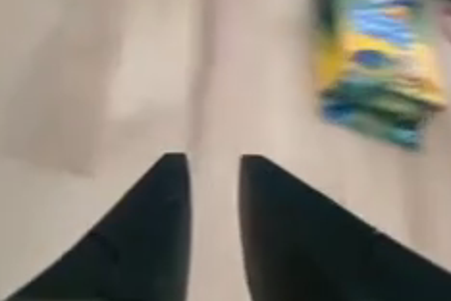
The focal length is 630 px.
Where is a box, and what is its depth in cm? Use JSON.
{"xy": [378, 70], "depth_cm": 37.9}
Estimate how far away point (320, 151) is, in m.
0.354
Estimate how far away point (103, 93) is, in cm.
32.0
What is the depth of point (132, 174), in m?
0.298
